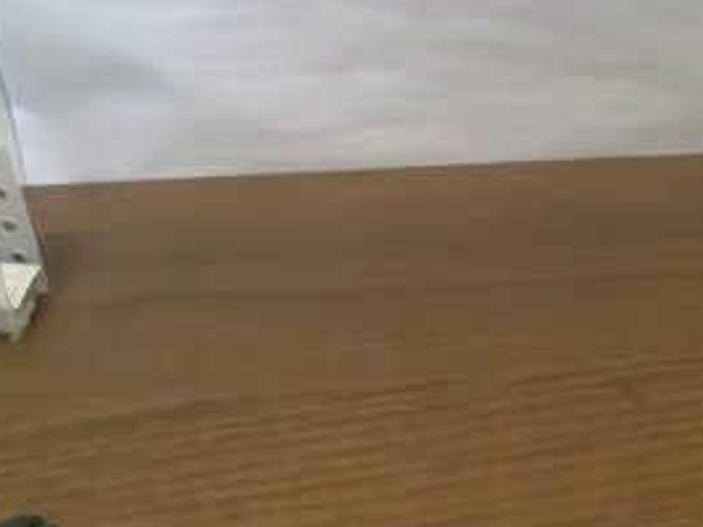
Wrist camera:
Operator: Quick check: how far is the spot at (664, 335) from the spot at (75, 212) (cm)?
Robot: 38.8 centimetres
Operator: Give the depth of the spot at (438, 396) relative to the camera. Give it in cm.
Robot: 40.7 centimetres
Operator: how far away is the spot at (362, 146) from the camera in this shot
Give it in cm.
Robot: 63.2 centimetres
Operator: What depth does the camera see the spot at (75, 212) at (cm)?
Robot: 60.3 centimetres
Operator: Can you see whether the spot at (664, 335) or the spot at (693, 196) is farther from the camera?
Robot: the spot at (693, 196)
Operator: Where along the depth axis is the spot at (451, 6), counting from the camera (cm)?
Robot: 58.4 centimetres
